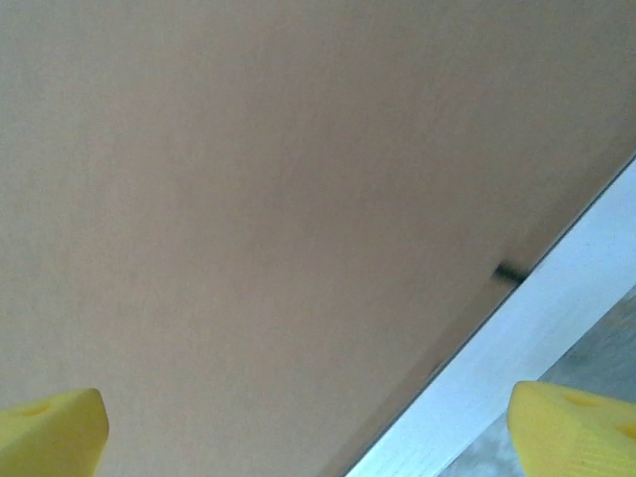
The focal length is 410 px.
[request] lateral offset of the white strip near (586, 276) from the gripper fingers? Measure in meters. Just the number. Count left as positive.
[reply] -0.081
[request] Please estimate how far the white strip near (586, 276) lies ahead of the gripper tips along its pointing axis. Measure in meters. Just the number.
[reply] 0.033
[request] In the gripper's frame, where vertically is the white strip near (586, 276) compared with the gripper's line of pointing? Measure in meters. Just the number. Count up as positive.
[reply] +0.015
